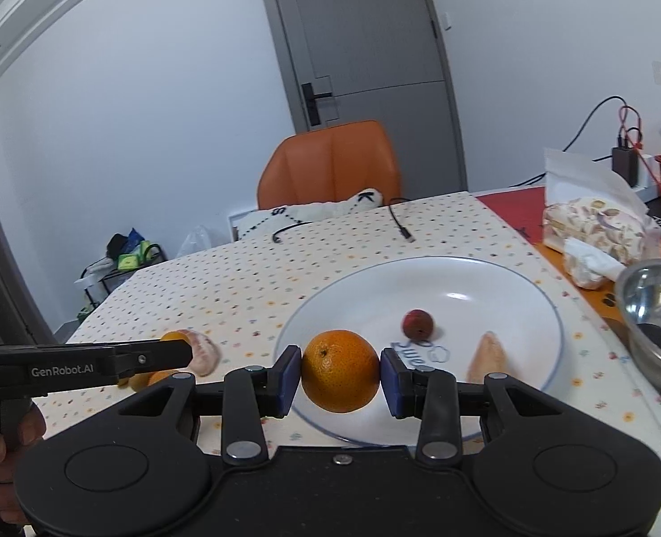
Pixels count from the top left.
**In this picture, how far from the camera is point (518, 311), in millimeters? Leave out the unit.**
225

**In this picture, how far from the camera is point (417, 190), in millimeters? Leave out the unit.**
1782

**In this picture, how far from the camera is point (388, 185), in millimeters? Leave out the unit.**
855

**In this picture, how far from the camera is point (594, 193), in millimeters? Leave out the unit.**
266

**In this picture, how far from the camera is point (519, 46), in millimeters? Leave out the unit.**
811

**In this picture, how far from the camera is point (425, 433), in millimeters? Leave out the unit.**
62

